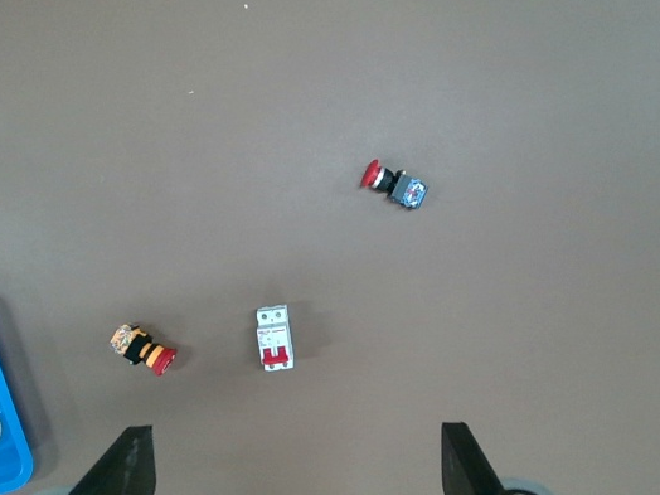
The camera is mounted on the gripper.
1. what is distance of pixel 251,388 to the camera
654mm.
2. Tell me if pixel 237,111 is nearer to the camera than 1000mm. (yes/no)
Yes.
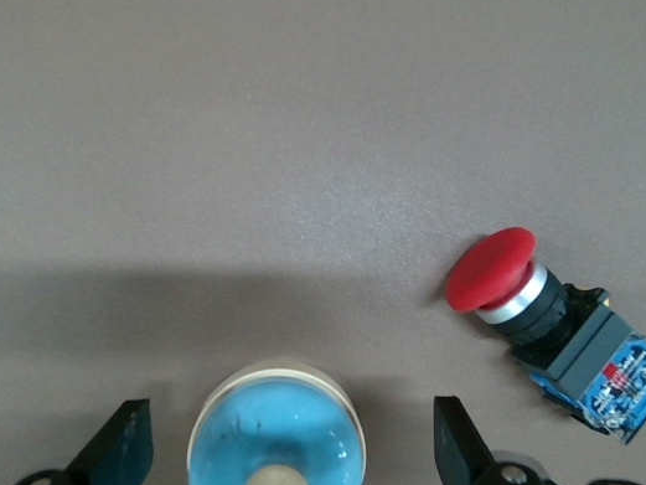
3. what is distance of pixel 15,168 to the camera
179mm.
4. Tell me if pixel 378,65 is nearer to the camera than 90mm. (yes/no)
No.
